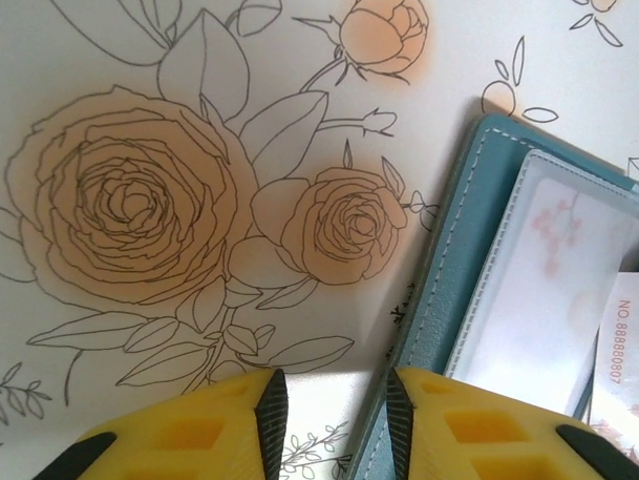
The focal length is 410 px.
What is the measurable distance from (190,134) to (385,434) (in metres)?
0.087

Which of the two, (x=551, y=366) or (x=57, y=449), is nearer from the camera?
(x=57, y=449)

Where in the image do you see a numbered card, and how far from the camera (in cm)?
[631, 351], 11.6 cm

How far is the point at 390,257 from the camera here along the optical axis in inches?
3.71

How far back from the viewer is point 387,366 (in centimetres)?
10.3

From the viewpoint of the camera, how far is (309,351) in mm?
94

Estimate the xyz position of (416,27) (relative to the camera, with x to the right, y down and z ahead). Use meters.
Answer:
(0.019, -0.043, 0.081)

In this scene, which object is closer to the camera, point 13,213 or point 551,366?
point 13,213

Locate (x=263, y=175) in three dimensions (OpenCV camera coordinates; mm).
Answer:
(-11, -12, 80)

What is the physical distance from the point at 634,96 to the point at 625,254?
4.4 cm

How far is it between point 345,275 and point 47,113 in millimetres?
63

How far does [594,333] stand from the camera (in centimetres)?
11.9

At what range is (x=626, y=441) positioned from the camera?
0.125 meters

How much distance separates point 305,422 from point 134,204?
0.064 metres

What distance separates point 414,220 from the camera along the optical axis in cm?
9.4

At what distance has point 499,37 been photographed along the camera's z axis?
0.288 feet

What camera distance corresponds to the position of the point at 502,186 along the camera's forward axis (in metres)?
0.095

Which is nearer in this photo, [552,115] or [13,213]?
[13,213]
